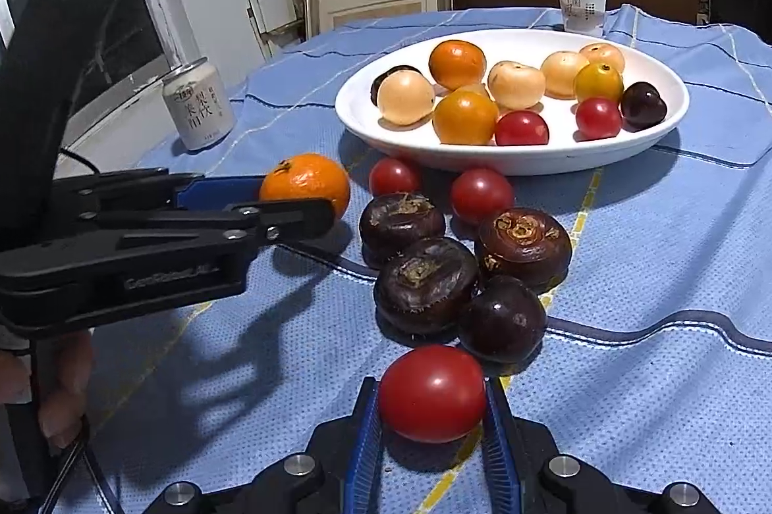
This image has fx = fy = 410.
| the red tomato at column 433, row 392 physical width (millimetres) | 30 |
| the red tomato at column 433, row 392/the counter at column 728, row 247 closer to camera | red tomato |
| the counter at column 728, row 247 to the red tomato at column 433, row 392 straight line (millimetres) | 146 |
